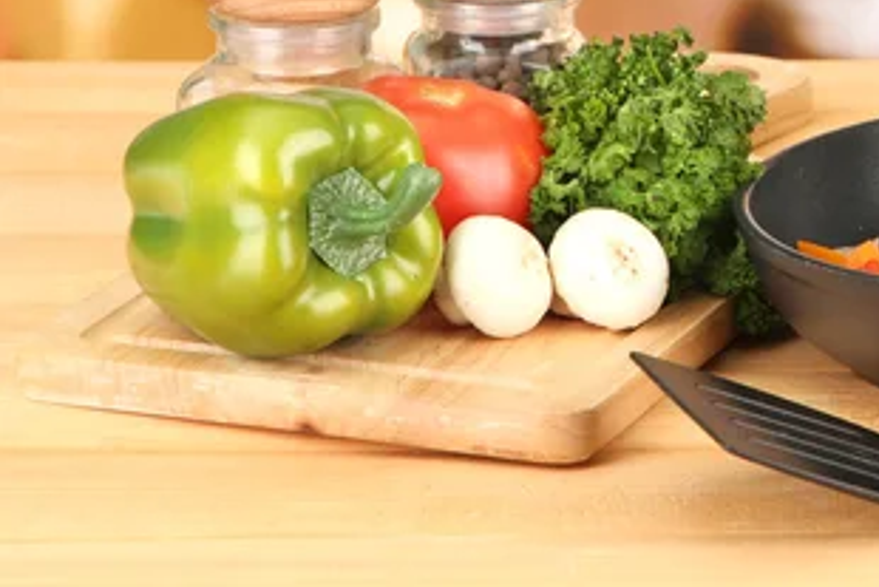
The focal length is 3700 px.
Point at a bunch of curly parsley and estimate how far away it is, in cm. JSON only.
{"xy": [656, 157], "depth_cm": 119.8}
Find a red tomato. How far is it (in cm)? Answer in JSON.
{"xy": [472, 146], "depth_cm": 120.6}
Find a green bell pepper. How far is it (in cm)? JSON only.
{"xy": [284, 219], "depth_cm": 112.8}
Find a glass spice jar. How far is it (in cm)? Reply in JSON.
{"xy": [287, 29], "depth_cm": 125.5}
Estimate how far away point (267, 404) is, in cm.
111.6
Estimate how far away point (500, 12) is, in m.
1.312
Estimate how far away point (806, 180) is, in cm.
121.8
